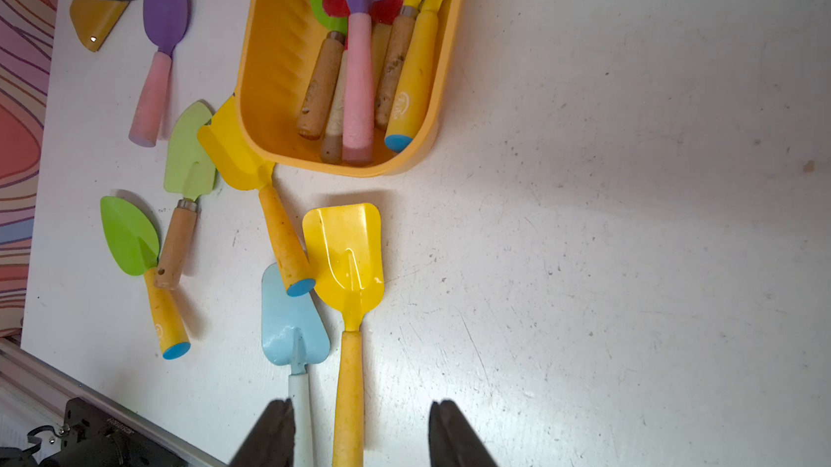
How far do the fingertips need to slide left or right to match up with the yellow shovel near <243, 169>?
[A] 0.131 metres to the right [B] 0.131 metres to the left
[B]
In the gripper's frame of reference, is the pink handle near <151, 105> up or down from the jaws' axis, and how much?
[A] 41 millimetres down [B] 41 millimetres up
[B]
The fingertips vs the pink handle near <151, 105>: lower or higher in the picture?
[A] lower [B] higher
[A]
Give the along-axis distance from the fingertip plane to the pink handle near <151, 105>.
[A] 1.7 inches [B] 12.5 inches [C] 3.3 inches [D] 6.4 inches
[B]
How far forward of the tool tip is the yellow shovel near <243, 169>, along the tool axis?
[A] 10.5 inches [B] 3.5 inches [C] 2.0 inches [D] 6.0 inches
[A]
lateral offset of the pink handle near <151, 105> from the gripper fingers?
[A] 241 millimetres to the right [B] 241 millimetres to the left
[B]
